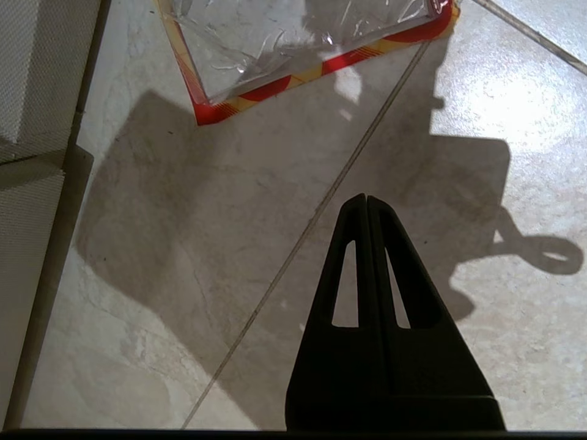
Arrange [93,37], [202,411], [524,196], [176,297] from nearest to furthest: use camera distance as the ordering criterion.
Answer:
[524,196]
[93,37]
[176,297]
[202,411]

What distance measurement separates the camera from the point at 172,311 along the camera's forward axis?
249 mm

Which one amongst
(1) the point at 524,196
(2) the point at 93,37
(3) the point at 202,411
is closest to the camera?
(1) the point at 524,196

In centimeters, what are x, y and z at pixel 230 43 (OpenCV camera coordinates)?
(-2.9, -8.0, 18.5)

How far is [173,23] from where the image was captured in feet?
0.620

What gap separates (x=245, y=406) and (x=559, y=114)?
0.243 m

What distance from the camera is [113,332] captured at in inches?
10.54

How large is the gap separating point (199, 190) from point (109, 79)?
69 mm

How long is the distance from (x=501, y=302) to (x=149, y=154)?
19.6 cm

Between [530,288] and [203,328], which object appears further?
[203,328]

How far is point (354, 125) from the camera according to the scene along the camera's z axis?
0.599 ft

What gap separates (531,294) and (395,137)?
0.103 m

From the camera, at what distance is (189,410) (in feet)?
0.906

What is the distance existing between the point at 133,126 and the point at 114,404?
0.664ft

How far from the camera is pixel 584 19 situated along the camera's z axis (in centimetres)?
14.3

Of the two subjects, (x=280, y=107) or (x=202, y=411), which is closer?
(x=280, y=107)

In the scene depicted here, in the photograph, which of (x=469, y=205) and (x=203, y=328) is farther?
(x=203, y=328)

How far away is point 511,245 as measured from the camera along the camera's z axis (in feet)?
0.589

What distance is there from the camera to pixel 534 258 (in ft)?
0.586

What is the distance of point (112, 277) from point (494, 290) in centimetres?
21.9

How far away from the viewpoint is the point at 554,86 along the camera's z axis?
6.05 inches

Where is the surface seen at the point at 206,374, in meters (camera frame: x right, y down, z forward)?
(-0.056, 0.100, 0.260)

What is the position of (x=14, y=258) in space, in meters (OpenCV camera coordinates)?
(-0.142, 0.020, 0.217)
